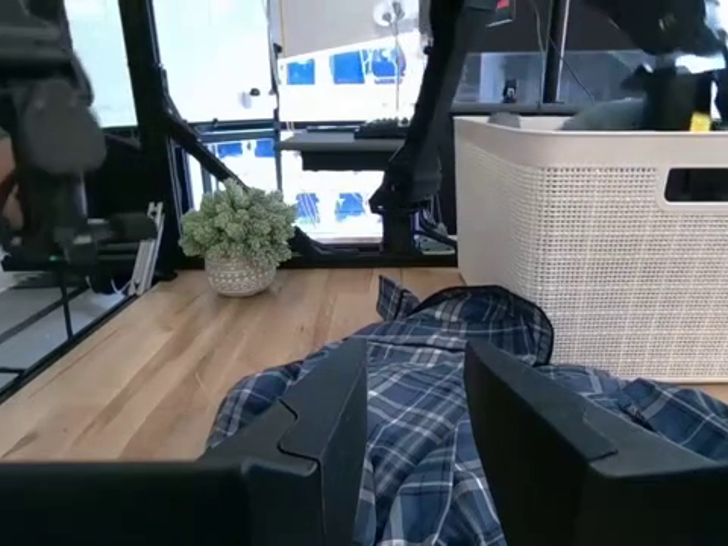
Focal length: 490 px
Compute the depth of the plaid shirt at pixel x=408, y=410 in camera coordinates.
From the lens, the plaid shirt at pixel x=408, y=410 is about 28.6 cm away.
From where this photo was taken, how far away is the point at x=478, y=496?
The distance from the camera to the point at x=478, y=496 is 23.5 cm.
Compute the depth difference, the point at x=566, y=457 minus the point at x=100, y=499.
The distance from the camera to the point at x=566, y=457 exceeds that to the point at x=100, y=499 by 2.6 cm.
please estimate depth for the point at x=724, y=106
As far as I can tell, the point at x=724, y=106 is 41.3 cm from the camera.
